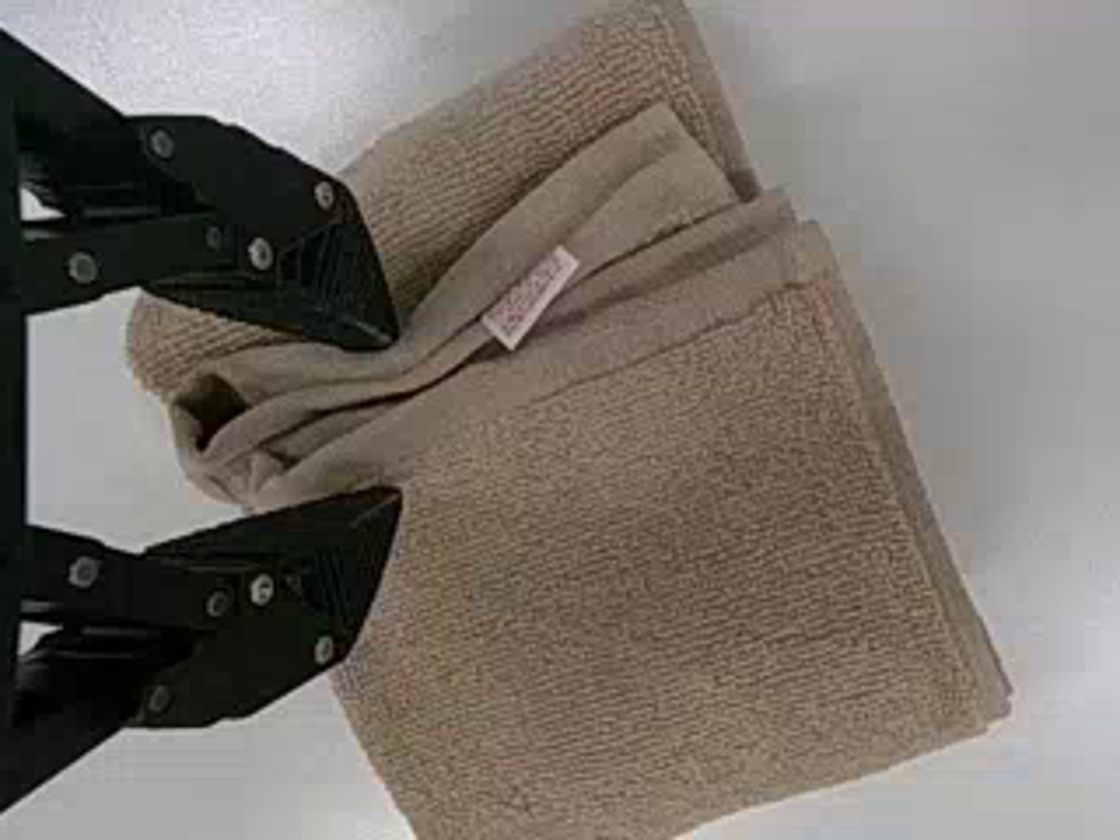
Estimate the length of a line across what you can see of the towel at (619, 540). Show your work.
Real size ≈ 21.6 cm
Endpoints: (376, 141), (775, 795)
Size in the image = √((775 − 376)² + (795 − 141)²) = 766 px
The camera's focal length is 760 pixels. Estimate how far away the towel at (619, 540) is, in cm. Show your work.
Distance = focal length × real size / size in the image = 760 × 21.6 / 766 = 21.4 cm
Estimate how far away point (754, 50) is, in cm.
21.6
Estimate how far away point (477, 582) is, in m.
0.218
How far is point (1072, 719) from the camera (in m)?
0.259
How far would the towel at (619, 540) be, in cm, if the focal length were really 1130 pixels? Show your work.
Distance = focal length × real size / size in the image = 1130 × 21.6 / 766 = 31.9 cm
